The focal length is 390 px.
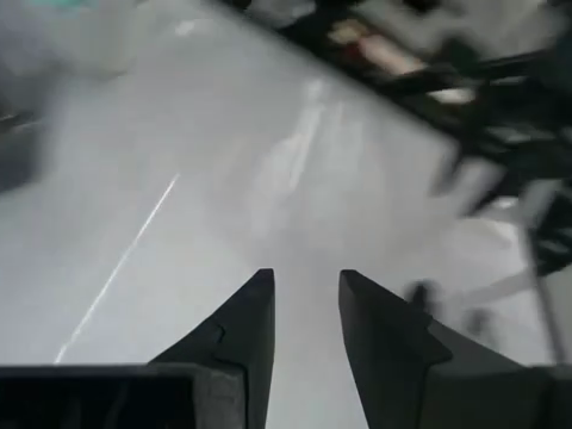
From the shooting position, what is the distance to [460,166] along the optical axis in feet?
1.05

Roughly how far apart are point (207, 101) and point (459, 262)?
0.984 feet

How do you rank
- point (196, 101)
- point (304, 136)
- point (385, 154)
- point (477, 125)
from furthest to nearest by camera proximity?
point (385, 154) → point (304, 136) → point (196, 101) → point (477, 125)

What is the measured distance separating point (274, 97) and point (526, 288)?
0.34 metres

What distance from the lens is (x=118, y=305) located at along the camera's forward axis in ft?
0.77

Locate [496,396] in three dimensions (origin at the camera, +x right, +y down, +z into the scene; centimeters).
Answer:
(2.4, 2.1, 4.4)

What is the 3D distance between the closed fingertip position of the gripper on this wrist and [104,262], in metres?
0.18

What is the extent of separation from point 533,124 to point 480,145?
0.121 feet

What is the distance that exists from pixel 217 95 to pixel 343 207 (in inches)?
6.49

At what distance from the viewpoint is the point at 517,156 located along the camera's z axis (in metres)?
0.30

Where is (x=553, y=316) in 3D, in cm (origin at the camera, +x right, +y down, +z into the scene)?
(28.9, 11.0, 42.1)

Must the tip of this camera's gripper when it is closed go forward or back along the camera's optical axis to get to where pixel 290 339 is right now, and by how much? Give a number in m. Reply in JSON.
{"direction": "forward", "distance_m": 0.164}

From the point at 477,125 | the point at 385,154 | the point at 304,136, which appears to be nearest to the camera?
the point at 477,125

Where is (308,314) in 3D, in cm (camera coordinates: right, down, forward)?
(1.6, 7.5, 29.1)

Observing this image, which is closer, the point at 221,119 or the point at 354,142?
the point at 221,119

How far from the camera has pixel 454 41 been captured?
296 mm

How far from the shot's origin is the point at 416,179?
1.477ft

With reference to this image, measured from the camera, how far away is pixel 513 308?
399mm

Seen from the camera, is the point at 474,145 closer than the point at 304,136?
Yes

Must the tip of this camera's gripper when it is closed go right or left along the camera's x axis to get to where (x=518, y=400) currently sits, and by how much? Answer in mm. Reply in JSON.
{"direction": "right", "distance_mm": 18}

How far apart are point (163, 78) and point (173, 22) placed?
0.10 metres

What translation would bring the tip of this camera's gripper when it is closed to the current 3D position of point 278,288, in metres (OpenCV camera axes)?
(-0.013, 0.036, 0.181)

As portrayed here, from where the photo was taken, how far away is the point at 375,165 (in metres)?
0.43

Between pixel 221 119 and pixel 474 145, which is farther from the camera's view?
pixel 221 119

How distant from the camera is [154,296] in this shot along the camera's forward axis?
0.25 m

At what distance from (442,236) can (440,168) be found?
112 mm

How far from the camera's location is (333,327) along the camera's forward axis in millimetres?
295
